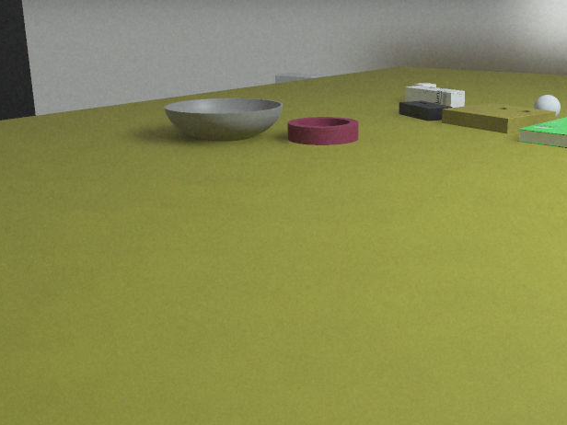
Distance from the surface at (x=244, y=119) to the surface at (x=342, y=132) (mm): 135 millimetres
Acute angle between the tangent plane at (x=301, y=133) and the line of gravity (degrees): 0 deg
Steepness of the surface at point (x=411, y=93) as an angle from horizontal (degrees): 89 deg
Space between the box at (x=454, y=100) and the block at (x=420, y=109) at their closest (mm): 60 millimetres
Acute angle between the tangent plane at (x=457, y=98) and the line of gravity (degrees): 0 deg
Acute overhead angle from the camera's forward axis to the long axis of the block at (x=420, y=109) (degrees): 23 deg
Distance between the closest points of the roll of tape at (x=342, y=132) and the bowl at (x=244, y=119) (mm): 15 millimetres
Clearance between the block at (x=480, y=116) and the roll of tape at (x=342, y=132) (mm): 186 millimetres
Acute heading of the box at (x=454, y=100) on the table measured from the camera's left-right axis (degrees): 56 deg
